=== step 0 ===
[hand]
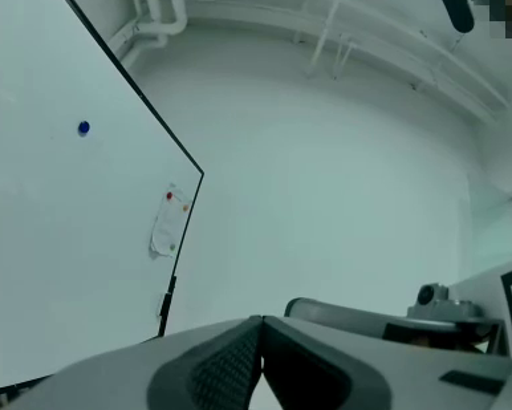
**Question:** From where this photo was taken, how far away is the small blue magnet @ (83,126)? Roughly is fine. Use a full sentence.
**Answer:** The distance between the lens and the small blue magnet @ (83,126) is 15 in.

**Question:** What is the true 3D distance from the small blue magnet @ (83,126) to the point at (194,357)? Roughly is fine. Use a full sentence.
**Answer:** Going straight from the small blue magnet @ (83,126) to the point at (194,357) covers 23 in.

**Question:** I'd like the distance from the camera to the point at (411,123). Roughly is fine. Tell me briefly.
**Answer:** The depth of the point at (411,123) is 64 in.

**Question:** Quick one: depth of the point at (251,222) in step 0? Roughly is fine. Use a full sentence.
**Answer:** The camera is separated from the point at (251,222) in step 0 by 48 in.

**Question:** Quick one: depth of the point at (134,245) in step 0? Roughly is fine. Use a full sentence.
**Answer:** Looking through the camera, the point at (134,245) in step 0 is about 25 in away.

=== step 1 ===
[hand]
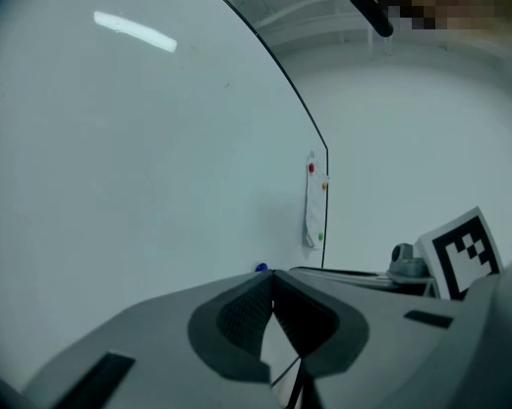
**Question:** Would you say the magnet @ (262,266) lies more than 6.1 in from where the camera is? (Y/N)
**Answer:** Y

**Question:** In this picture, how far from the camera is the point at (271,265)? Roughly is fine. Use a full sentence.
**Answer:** Measured from the camera, the point at (271,265) is 11 in away.

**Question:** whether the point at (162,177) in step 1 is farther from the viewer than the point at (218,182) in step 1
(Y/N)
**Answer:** N

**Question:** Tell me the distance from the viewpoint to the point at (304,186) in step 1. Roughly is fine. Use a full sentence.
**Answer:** The point at (304,186) in step 1 is at a depth of 16 in.

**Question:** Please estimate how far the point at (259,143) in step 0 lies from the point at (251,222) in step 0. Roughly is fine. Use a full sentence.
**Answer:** In the real scene, the point at (259,143) in step 0 and the point at (251,222) in step 0 are separated by 22 in, point to point.

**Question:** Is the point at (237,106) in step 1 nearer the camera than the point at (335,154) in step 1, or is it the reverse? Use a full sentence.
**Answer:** Looking at the point at (237,106) in step 1 and the point at (335,154) in step 1, the camera sits closer to the point at (237,106) in step 1.

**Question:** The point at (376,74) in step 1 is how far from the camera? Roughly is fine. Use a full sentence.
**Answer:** The photo places the point at (376,74) in step 1 at a depth of 30 in.

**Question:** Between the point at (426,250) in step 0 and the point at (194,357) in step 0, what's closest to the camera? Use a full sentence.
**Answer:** Between the point at (426,250) in step 0 and the point at (194,357) in step 0, the one more in the foreground is the point at (194,357) in step 0.

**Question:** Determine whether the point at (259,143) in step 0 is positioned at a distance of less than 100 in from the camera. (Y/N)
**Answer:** Y

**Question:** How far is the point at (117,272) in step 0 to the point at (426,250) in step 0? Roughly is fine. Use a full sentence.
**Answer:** The point at (117,272) in step 0 and the point at (426,250) in step 0 sit about 77 in from each other.

